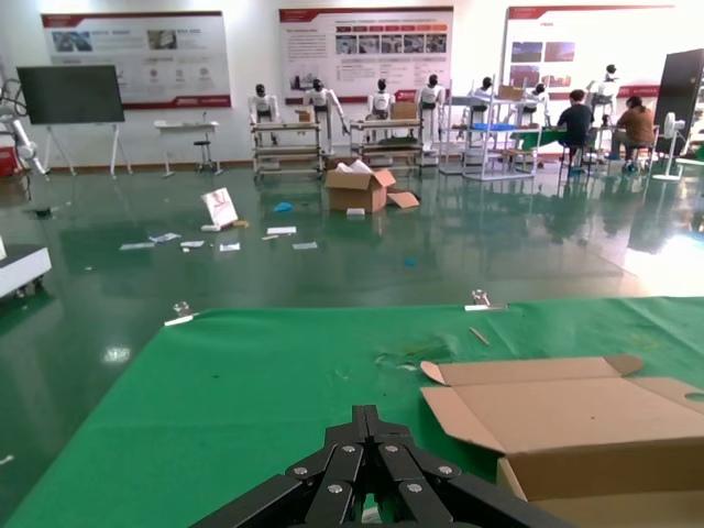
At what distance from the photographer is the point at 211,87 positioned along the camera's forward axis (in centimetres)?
543.7

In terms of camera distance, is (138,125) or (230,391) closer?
(230,391)

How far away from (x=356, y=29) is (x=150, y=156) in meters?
3.235

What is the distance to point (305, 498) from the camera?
0.110 m

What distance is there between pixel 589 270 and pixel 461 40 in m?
4.084

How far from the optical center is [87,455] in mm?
498

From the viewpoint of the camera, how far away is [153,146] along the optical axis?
5820mm

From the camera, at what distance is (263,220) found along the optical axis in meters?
4.048

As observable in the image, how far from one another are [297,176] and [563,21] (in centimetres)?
399.4

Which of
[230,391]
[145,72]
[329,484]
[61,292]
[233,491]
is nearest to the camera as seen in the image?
[329,484]

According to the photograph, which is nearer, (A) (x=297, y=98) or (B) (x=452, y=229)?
(B) (x=452, y=229)

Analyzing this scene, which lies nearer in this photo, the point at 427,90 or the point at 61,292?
the point at 61,292

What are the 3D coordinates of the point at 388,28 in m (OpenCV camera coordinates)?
(0.509, -2.988, 5.479)

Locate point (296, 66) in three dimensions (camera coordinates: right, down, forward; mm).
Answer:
(-671, -2494, 5488)

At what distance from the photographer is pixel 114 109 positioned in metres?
5.409

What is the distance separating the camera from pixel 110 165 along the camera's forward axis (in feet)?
19.178

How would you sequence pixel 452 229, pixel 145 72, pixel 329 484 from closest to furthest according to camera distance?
pixel 329 484
pixel 452 229
pixel 145 72

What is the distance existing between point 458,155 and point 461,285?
12.011ft

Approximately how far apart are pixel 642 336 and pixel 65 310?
2.617m

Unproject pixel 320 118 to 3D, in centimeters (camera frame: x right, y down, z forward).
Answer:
(-35.5, -179.9, 540.2)

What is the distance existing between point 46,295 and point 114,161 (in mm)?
3872

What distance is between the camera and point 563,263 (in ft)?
9.686

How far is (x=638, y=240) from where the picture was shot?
333.3 cm
